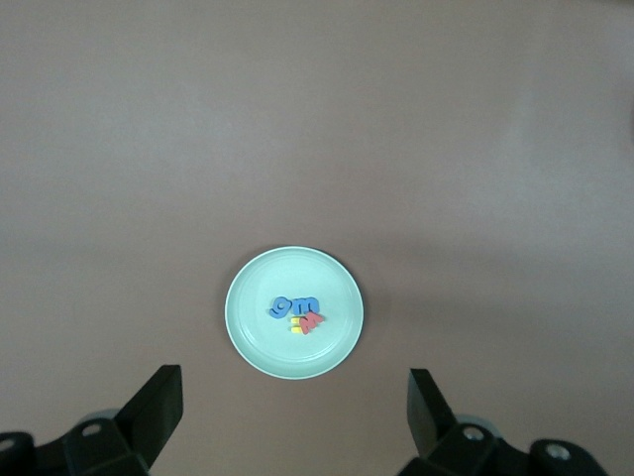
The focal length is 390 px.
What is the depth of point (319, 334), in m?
0.58
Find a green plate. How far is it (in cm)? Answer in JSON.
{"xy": [284, 347], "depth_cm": 58.2}
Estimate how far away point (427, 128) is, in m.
0.55
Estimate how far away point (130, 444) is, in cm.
11.4
